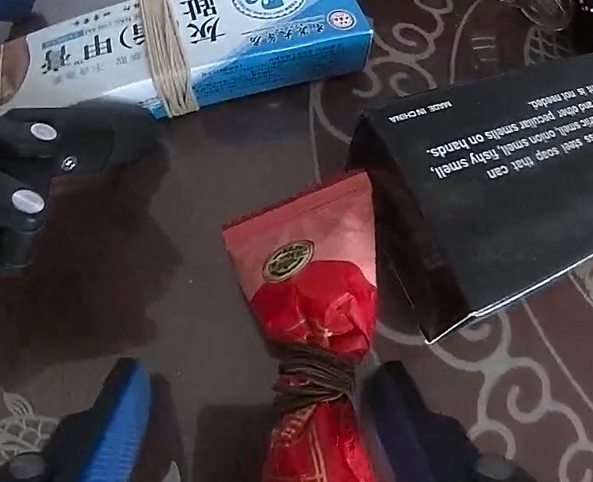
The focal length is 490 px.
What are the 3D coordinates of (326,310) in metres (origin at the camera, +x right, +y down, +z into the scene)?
(0.006, 0.015, 0.103)

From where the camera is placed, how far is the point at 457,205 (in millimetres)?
105

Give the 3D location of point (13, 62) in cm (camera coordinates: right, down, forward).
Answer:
(-9.3, -6.0, 13.7)

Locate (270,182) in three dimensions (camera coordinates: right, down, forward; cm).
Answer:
(-0.7, -1.6, 13.9)

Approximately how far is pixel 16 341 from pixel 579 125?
165 mm

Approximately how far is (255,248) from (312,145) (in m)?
0.046

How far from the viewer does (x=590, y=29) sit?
159 millimetres

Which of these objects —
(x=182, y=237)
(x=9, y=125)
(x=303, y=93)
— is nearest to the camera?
(x=9, y=125)

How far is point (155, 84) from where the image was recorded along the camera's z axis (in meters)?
0.135

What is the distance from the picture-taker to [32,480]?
67 mm

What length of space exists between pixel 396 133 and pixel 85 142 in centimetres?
8.0

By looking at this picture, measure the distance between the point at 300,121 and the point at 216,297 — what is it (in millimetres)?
60

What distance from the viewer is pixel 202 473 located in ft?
0.350

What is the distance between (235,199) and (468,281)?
6.8 cm

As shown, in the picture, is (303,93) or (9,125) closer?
(9,125)

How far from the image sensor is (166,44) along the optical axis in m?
0.139

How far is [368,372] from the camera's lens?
0.118 meters

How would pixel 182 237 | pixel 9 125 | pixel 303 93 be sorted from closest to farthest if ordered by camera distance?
pixel 9 125 → pixel 182 237 → pixel 303 93

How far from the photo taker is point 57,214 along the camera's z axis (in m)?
0.133

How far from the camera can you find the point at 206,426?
0.111 m

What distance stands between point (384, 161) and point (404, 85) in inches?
2.20

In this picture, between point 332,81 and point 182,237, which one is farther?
point 332,81
